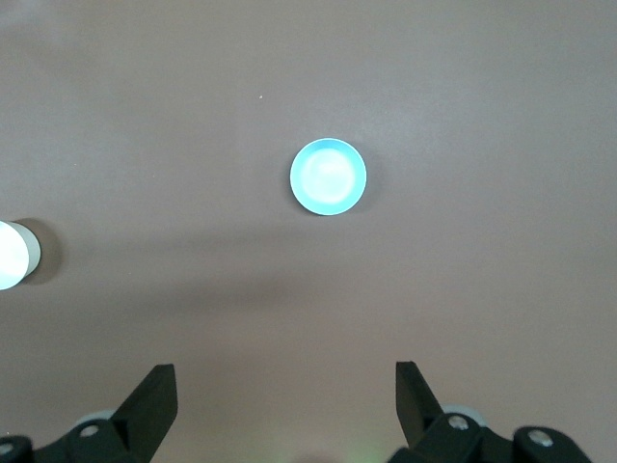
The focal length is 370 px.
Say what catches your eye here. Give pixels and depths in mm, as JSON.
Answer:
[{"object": "blue bowl", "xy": [328, 176], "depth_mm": 628}, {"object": "white bowl", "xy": [12, 255], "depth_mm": 606}]

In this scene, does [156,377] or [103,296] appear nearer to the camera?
[156,377]

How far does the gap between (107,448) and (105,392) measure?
2.435 ft

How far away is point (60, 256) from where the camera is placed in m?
0.668

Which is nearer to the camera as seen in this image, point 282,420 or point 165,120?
point 165,120

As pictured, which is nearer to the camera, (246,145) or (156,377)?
(156,377)

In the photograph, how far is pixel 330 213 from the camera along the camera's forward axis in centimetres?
61.4

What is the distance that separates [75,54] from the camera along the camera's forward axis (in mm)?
613

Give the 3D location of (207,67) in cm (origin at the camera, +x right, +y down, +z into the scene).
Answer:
(-17.0, -27.4, 61.2)

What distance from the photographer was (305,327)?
2.223 ft

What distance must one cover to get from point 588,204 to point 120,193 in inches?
31.82

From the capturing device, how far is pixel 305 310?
2.206 ft

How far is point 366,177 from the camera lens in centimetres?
63.6

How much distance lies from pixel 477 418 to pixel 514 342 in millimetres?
161

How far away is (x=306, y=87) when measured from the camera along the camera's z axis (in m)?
0.613

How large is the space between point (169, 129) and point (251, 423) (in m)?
0.561

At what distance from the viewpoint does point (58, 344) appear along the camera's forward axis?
27.33 inches

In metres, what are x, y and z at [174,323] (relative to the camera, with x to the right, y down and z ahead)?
(-0.250, 0.166, 0.683)
